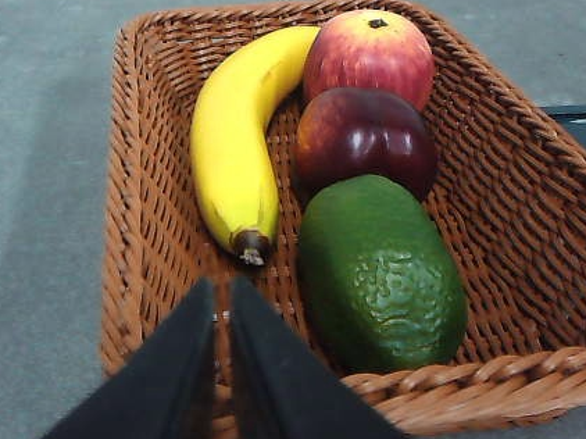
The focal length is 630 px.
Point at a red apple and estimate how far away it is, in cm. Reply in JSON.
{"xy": [370, 57], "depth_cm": 32.2}
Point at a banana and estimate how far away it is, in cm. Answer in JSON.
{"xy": [240, 143], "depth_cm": 29.2}
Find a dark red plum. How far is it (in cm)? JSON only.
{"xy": [367, 136], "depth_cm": 27.5}
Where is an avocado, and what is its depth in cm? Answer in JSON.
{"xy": [381, 274], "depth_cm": 20.9}
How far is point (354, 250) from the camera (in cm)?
21.8
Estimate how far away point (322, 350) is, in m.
0.24
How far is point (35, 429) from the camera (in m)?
0.22
